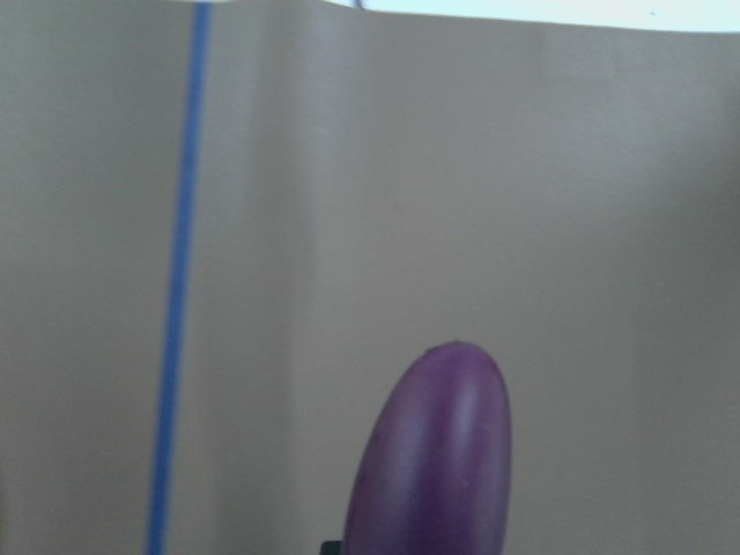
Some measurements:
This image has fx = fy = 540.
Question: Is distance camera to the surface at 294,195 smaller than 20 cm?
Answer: no

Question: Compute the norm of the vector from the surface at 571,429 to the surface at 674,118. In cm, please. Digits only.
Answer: 18.5

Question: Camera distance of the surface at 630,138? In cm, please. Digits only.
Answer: 30.5

